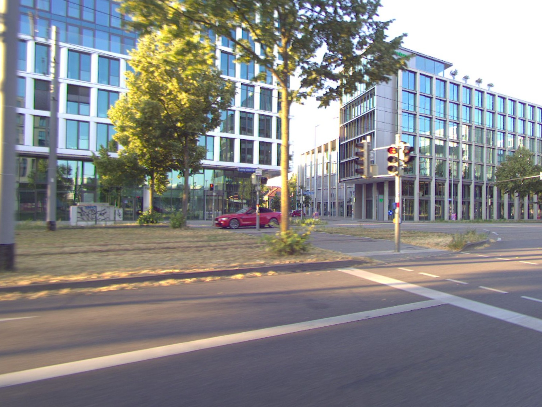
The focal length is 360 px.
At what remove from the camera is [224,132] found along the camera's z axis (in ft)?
146

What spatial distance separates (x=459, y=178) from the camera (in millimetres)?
65616

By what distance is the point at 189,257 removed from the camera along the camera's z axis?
830 cm

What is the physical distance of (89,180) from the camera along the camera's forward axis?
40017mm

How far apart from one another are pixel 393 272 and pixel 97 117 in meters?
38.4

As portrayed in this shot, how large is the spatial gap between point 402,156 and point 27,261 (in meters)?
9.69

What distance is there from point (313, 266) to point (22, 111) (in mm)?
38571

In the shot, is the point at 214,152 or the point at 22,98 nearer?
the point at 22,98

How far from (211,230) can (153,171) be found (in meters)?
16.1

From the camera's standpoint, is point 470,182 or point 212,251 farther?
point 470,182

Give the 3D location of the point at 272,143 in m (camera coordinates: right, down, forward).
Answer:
(0.17, -7.62, 47.73)

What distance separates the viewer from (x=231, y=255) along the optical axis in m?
8.52

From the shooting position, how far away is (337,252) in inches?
361

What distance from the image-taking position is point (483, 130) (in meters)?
68.8

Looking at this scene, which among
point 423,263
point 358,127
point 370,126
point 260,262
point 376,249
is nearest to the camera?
point 260,262

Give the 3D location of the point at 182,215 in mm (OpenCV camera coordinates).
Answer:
(-4576, 619, 18871)

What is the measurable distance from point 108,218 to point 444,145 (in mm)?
57796

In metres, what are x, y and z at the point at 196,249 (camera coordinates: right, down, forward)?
(-2.07, 1.23, 10.20)

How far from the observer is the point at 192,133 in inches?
743

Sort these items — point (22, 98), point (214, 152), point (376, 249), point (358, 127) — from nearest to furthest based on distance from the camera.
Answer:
point (376, 249) < point (22, 98) < point (214, 152) < point (358, 127)

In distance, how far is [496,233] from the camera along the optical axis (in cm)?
1666

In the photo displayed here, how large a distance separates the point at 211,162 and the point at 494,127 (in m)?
59.8
